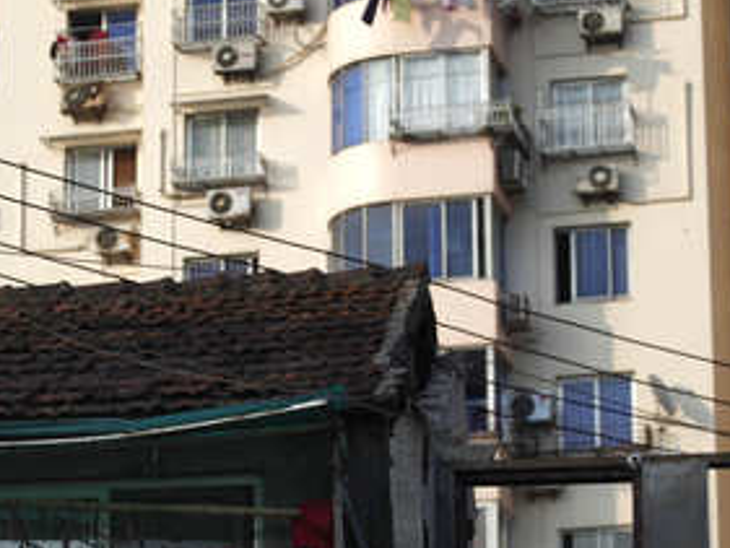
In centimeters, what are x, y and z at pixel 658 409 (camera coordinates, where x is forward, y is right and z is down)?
(5009, 455, 209)

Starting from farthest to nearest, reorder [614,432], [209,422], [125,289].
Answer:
[614,432], [125,289], [209,422]

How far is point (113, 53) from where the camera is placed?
55.1 meters

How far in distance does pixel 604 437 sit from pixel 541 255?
3.51 meters

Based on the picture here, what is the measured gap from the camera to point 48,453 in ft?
71.9

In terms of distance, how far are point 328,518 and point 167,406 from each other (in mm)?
1315

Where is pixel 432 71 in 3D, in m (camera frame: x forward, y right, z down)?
(51.78, 1.08, -3.23)

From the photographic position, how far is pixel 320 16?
177ft

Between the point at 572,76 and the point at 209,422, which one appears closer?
the point at 209,422

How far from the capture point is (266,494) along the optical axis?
21.9m

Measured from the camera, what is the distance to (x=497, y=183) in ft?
168

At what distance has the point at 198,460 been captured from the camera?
22013 mm

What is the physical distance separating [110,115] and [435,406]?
31383mm

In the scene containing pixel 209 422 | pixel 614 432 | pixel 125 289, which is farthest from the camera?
pixel 614 432

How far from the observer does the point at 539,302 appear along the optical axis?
51.4 meters

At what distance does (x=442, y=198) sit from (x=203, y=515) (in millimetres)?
29339

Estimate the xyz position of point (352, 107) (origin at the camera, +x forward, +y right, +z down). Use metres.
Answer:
(52.36, -0.21, -2.69)

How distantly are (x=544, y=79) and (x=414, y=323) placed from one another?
1157 inches

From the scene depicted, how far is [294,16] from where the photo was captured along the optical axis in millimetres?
53865

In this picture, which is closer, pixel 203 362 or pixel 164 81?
pixel 203 362

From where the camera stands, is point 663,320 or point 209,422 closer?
point 209,422

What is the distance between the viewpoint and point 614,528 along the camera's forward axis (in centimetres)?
4969

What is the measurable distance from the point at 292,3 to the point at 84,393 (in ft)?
105
